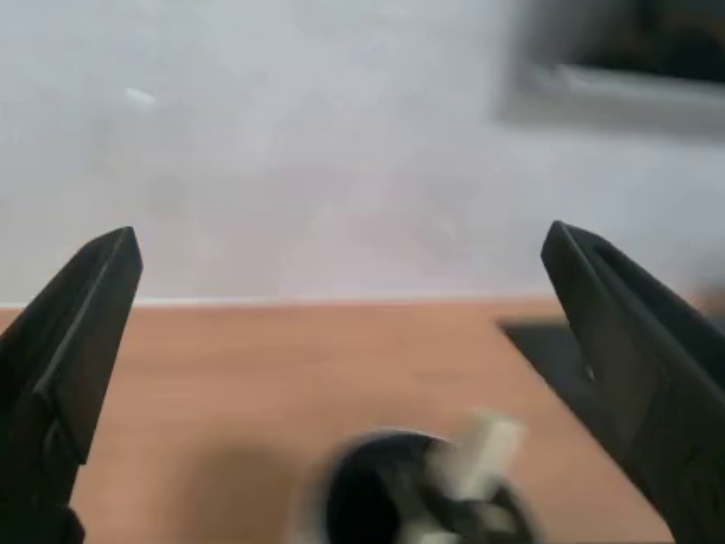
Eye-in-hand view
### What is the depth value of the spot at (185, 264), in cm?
That's 75.6 centimetres.

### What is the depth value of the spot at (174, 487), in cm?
That's 51.5 centimetres.

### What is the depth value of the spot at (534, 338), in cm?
That's 95.2 centimetres.

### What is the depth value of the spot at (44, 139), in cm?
That's 58.9 centimetres.

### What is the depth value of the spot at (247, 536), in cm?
That's 49.1 centimetres.

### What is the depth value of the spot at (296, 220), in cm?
That's 77.8 centimetres.

